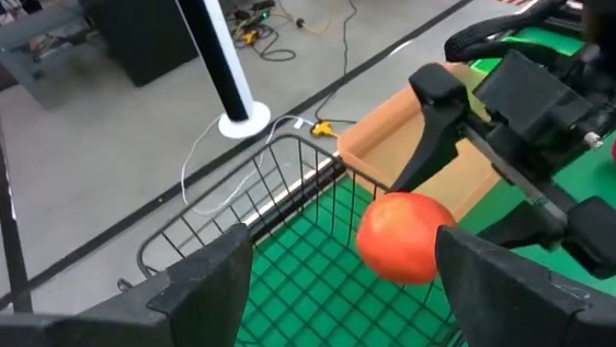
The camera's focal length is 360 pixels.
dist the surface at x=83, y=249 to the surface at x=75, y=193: 16.6 inches
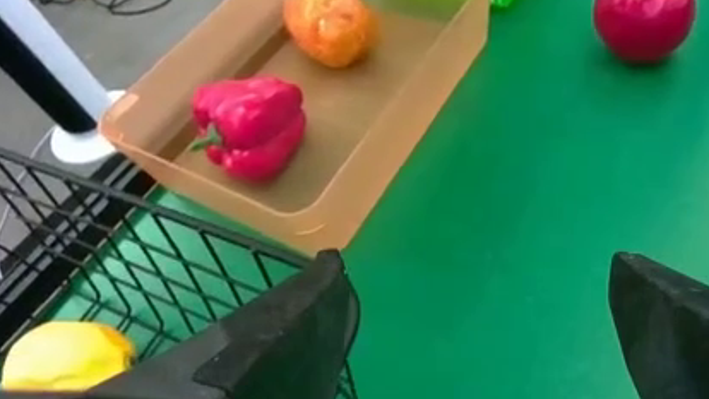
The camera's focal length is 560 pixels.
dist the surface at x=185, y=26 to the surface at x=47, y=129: 22.7 inches
